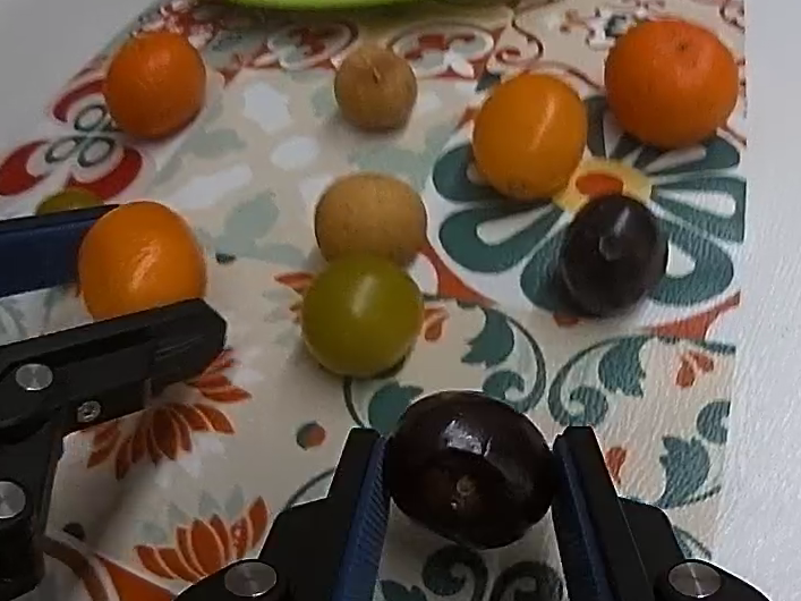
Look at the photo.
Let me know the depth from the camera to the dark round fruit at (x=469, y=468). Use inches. approx. 4.4 in
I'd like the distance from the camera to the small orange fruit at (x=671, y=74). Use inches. approx. 7.4 in
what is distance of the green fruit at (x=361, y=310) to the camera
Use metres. approx. 0.155 m
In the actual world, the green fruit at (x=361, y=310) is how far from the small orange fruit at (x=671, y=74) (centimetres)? approx. 10.8 cm
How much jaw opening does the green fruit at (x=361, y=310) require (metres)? approx. 0.028 m
